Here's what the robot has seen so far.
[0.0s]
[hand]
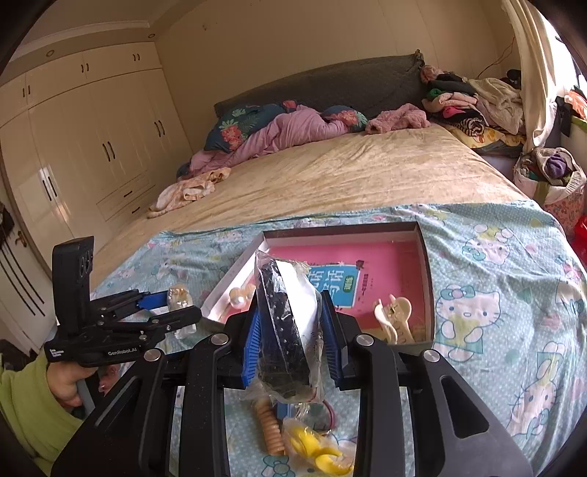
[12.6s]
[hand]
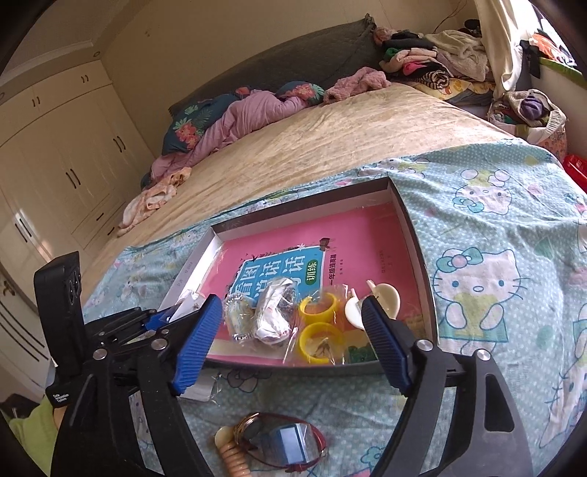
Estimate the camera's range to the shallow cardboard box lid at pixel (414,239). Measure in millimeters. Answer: 180 millimetres
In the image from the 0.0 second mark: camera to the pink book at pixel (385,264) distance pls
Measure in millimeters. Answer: 326 millimetres
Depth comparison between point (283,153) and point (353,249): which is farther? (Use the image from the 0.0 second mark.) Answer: point (283,153)
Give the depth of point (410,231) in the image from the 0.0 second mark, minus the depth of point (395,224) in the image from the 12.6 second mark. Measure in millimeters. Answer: 93 millimetres
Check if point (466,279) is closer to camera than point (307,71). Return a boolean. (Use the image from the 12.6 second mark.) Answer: true
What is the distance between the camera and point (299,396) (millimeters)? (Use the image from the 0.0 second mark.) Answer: 84 millimetres
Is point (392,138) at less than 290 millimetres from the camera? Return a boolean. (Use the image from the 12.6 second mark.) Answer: false
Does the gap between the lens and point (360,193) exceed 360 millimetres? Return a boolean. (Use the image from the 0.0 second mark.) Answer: true
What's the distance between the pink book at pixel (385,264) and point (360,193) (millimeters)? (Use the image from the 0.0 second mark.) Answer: 295 millimetres
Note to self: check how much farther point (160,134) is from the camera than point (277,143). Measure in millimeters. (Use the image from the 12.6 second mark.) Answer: 1400 millimetres
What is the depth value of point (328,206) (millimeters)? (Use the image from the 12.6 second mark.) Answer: 312 millimetres
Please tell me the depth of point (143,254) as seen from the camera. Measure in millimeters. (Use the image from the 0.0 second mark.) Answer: 647 millimetres
